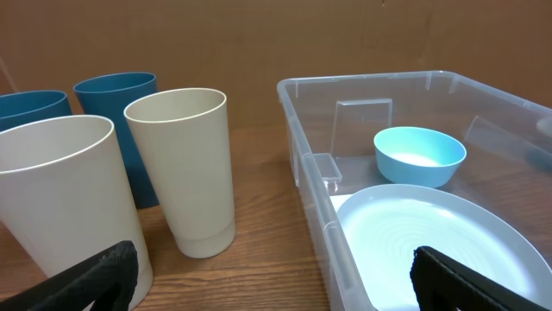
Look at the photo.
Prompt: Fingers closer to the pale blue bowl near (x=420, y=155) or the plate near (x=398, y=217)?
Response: plate

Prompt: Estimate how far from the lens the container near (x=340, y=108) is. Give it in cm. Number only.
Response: 44.5

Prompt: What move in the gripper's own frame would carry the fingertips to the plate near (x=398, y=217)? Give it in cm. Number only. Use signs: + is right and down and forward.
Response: (14.0, 13.4, 19.0)

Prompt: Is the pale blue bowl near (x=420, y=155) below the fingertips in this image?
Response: no

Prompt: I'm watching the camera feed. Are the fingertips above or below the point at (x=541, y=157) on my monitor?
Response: below

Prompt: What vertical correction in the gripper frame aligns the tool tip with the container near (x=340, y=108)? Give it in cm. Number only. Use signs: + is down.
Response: 5.5

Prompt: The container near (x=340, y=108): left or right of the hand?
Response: right

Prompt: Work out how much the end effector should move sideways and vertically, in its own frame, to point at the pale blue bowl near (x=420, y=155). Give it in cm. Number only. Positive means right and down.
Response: (22.4, 12.0)

